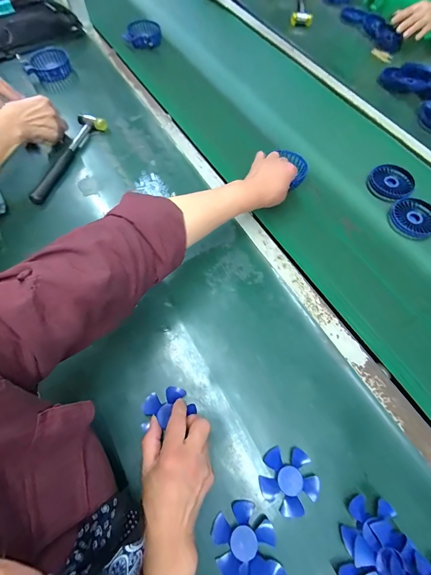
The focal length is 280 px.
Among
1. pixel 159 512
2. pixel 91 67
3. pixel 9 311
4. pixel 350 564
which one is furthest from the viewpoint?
pixel 91 67

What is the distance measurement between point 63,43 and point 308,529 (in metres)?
1.161

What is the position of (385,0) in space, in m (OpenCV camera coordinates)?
(0.531, -0.898, 0.879)

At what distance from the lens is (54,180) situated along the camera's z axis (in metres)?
0.548

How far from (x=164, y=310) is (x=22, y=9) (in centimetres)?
88.9

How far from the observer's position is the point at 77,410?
25.0 centimetres

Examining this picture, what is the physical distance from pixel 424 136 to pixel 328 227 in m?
0.353

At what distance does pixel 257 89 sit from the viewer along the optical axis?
2.332 ft

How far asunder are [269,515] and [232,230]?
41.9 centimetres

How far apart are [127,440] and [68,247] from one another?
10.25 inches

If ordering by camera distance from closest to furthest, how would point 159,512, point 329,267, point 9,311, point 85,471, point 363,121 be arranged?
point 9,311
point 85,471
point 159,512
point 329,267
point 363,121

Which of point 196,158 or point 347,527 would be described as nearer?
point 347,527

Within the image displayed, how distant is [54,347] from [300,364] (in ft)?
1.038

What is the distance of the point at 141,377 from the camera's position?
405mm

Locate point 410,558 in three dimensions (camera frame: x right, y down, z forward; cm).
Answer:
(21.6, 30.0, 31.1)

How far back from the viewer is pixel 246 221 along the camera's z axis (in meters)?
0.517

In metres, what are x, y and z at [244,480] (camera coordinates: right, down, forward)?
(0.038, 0.246, 0.359)

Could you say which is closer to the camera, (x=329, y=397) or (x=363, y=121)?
(x=329, y=397)

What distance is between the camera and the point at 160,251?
1.112ft

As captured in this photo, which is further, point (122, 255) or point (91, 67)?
point (91, 67)

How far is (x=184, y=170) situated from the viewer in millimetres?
572

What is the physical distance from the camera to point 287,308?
0.448 m

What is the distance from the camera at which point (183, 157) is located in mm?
572
